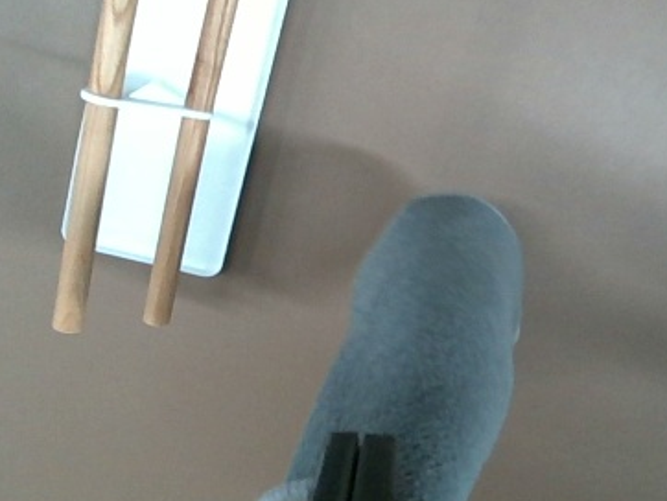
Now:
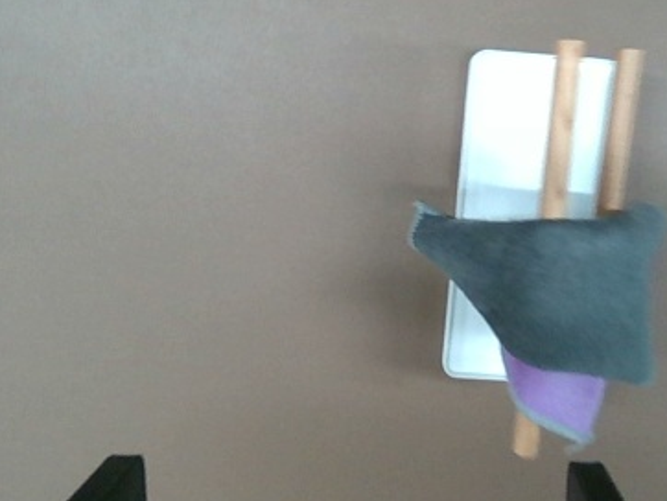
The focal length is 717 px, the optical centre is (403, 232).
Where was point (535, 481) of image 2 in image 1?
[161, 380]
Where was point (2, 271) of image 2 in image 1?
out of view
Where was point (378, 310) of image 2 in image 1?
out of view
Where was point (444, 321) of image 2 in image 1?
[68, 186]
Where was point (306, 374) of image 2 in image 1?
out of view
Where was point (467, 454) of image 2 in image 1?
[85, 336]
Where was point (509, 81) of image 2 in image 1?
out of view
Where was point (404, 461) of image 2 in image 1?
[9, 333]
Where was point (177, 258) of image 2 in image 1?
out of view
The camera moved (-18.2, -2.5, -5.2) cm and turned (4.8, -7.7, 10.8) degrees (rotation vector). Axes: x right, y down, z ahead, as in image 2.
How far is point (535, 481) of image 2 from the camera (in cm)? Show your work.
Match in image 1: (161, 380)
Lens distortion: small
With the camera's turn undone = (161, 380) rotated by (-4.8, 7.7, -10.8) degrees = (296, 471)
Parallax in x = 296 − 535 = -239 px
Pixels from centre = 296 − 403 = -107 px
Depth = (focal length × move right − pixels from centre × move ahead) ÷ parallax = (717 × (-18.2) − (-107) × (-5.2)) ÷ (-239) = (-13049.4 − 556.4) ÷ (-239) = -13605.8 ÷ (-239) = 56.9 cm
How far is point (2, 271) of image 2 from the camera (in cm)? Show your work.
Match in image 1: out of view, so can't triangulate
Depth ≈ 52.0 cm
